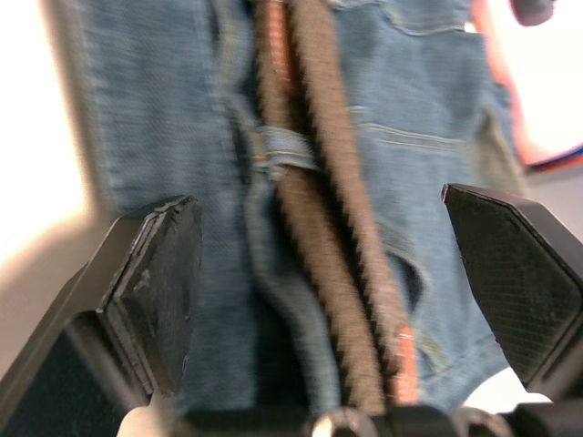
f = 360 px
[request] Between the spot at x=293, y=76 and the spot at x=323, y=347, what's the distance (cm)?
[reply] 8.8 cm
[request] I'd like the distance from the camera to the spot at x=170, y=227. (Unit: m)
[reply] 0.075 m
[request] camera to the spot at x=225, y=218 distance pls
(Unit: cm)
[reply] 10.9 cm
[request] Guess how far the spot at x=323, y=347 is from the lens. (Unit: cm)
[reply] 10.3 cm
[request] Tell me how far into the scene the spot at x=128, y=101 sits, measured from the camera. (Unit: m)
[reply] 0.100 m
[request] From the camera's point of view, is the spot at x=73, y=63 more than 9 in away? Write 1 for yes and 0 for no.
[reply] 0
